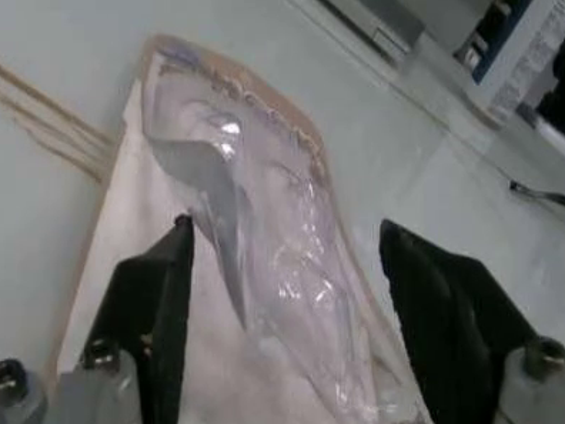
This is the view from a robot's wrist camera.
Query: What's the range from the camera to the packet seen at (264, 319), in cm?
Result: 15.7 centimeters
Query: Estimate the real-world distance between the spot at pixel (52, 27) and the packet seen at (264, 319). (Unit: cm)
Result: 14.2 centimeters
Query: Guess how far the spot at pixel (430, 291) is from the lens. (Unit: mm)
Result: 114 millimeters
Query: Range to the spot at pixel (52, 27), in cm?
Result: 20.5 centimeters
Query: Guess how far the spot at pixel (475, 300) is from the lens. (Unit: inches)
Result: 4.1 inches
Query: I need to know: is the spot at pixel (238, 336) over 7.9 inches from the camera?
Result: nope
